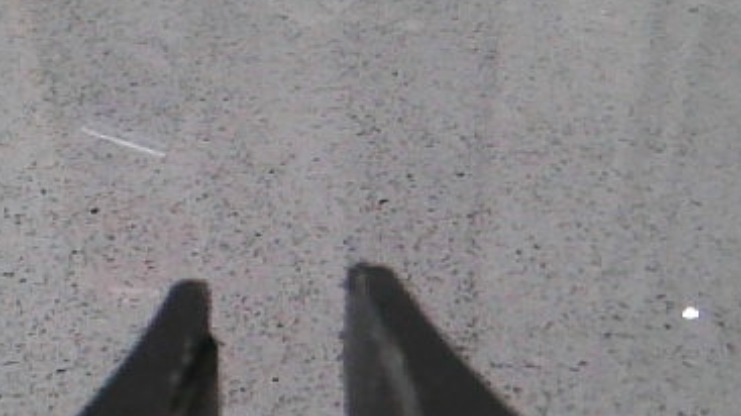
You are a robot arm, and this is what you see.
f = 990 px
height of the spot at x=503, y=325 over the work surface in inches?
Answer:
0.0 inches
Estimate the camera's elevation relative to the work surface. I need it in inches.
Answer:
9.7 inches
